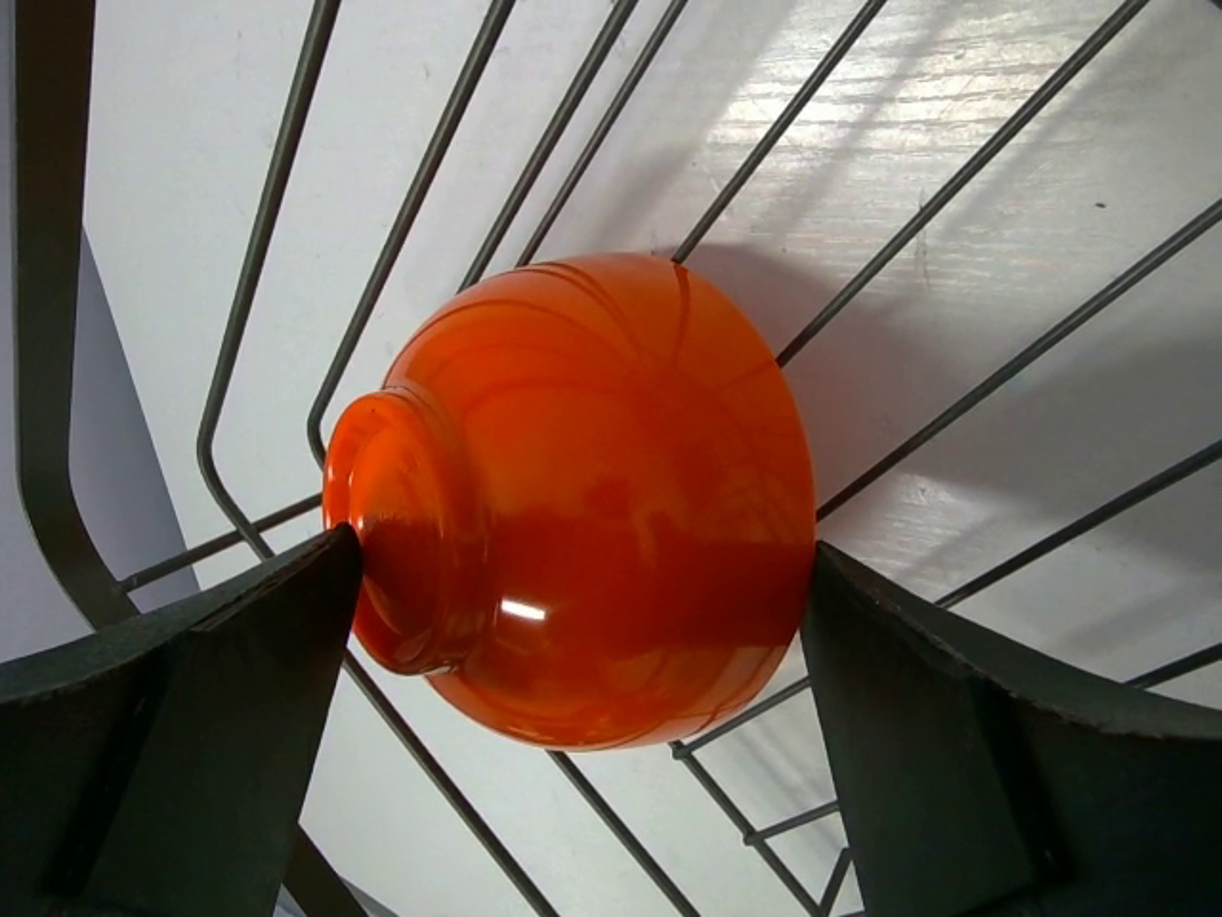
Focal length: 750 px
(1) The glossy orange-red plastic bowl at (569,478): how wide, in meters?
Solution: 0.083
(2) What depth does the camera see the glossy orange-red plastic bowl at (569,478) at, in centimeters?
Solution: 11.8
